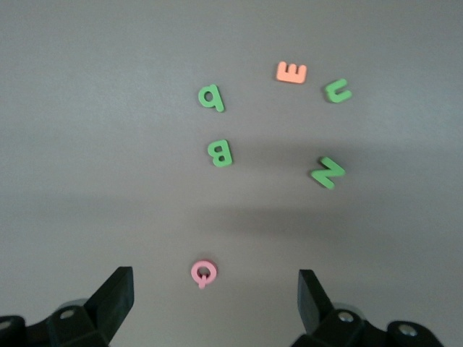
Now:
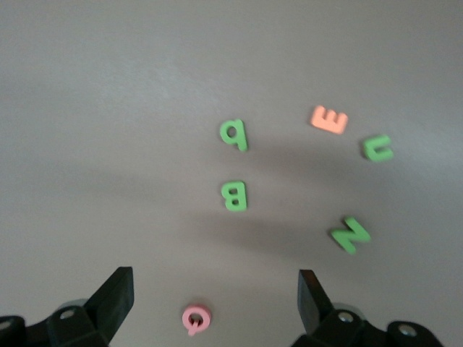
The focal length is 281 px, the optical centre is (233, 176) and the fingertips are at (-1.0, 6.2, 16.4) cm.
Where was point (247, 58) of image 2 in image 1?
[212, 29]
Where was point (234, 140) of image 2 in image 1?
[212, 103]
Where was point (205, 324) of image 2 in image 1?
[212, 276]
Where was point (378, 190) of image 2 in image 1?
[345, 128]
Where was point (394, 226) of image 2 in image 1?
[364, 158]
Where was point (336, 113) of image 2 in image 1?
[296, 65]
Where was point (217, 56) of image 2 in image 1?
[186, 32]
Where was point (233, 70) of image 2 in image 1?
[201, 42]
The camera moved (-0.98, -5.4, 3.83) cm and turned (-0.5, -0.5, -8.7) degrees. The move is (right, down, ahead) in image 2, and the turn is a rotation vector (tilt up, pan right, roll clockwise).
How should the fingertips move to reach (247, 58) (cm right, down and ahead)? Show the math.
Match in image 1: (212, 29)
Lens distortion: small
Without the rotation = (212, 29) rotated by (0.5, 0.5, 8.7) degrees = (237, 25)
Parallax in y = 25 − 58 = -33 px
Pixels from centre = 25 − 176 = -151 px
Depth = (focal length × move down − pixels from centre × move ahead) / parallax = (281 × (-5.4) − (-151) × 3.83) / (-33) = (-1517.4 − (-578.33)) / (-33) = -939.07 / (-33) = 28.5 cm
Right of the camera = (x − centre x) × depth / focal length = (247 − 233) × 28.5 / 281 = 1.4 cm
Down from the camera = (y − centre y) × depth / focal length = (58 − 176) × 28.5 / 281 = -12.0 cm
Offset = (right, down, depth) − fingertips = (1.4, -12.0, 28.5) − (-1.0, 6.2, 16.4) = (2.4, -18.2, 12.1) cm
If I closed now, would that point be between the fingertips? no
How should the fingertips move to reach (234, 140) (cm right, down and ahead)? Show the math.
Match in image 1: (212, 103)
Lens distortion: small
Without the rotation = (212, 103) rotated by (0.5, 0.5, 8.7) degrees = (226, 98)
Parallax in y = 98 − 140 = -42 px
Pixels from centre = 98 − 176 = -78 px
Depth = (focal length × move down − pixels from centre × move ahead) / parallax = (281 × (-5.4) − (-78) × 3.83) / (-42) = (-1517.4 − (-298.74)) / (-42) = -1218.66 / (-42) = 29.0 cm
Right of the camera = (x − centre x) × depth / focal length = (234 − 233) × 29.0 / 281 = 0.1 cm
Down from the camera = (y − centre y) × depth / focal length = (140 − 176) × 29.0 / 281 = -3.7 cm
Offset = (right, down, depth) − fingertips = (0.1, -3.7, 29.0) − (-1.0, 6.2, 16.4) = (1.1, -9.9, 12.6) cm
If I closed now, would that point be between the fingertips? no
